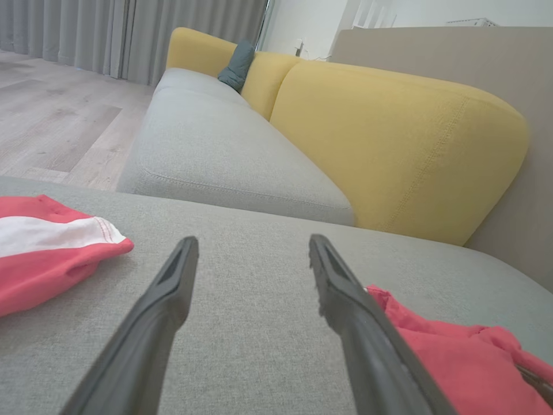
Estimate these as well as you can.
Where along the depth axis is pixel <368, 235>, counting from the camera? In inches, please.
~19.5 in.

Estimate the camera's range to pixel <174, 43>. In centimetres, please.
~242.9 cm.

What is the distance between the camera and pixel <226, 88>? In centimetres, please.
~202.6 cm.

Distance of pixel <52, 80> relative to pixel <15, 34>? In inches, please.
~47.5 in.

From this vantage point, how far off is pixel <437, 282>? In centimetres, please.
~40.8 cm.

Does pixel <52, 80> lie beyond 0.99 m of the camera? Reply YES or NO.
YES.

